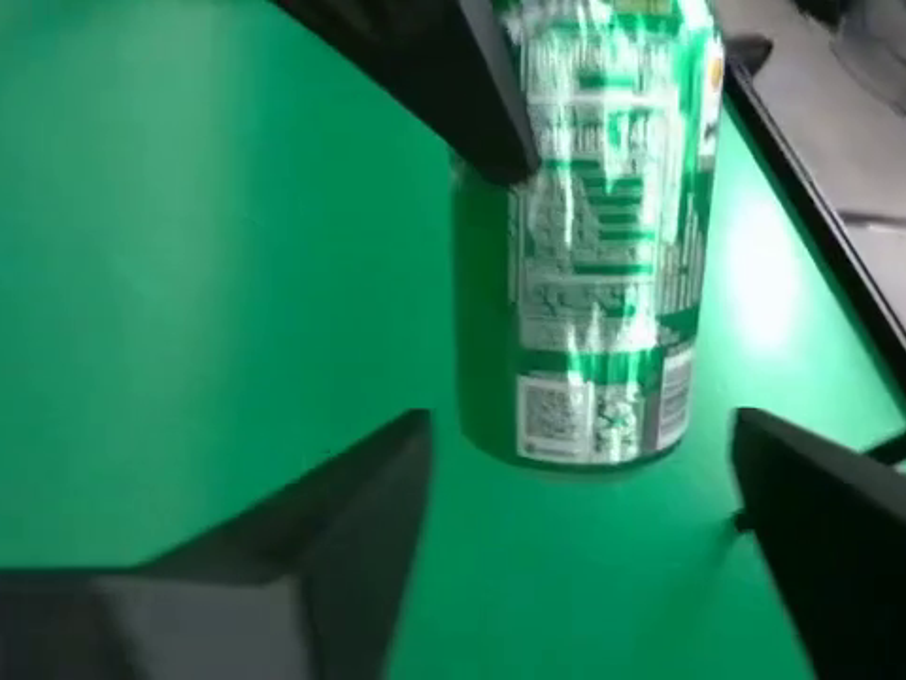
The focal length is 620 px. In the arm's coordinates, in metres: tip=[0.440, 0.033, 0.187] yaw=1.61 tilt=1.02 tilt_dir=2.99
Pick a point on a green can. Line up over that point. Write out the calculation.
Green can: at (603, 223)
Going straight down, the gripper lands at: (429, 632)
Error right in the picture ~ 0.001 m
Error up in the picture ~ 0.046 m
Picture right, in the arm's axes = (cos(yaw), sin(yaw)) = (cos(1.61), sin(1.61)) = (-0.039, 0.999)
Picture up, in the arm's axes = (-sin(yaw), cos(yaw)) = (-0.999, -0.039)
Move = error right * picture right + error up * picture up = 0.001 * (-0.039, 0.999) + 0.046 * (-0.999, -0.039) = (-0.046, -0.001) m
Goal = tip + move = (0.440, 0.033) + (-0.046, -0.001) = (0.394, 0.032) m
Distance to move = sqrt((-0.046)**2 + (-0.001)**2) = 0.046 m
Already lined up (within 0.02 m)? 0.046 >= 0.02, so no
